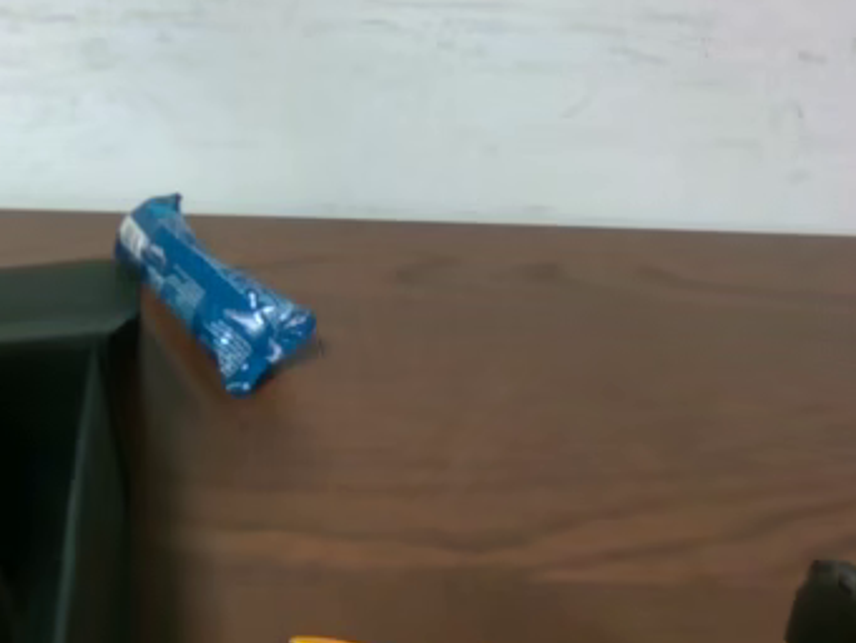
Measured against the claw, the blue snack packet at pixel <242, 317> lies left.
From the viewpoint of this photo, the blue snack packet at pixel <242, 317> is 0.424 m away.
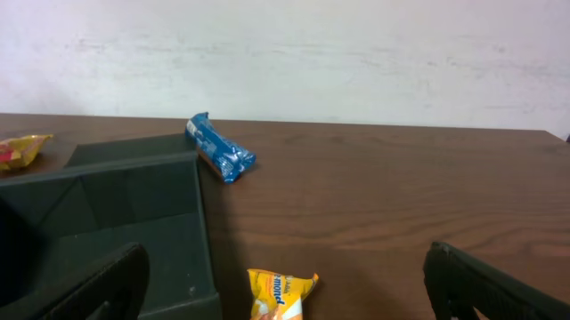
Measured against the claw, the blue snack packet at pixel <230, 159> lies left.
From the viewpoint of this photo, the blue snack packet at pixel <230, 159> is 0.422 m away.
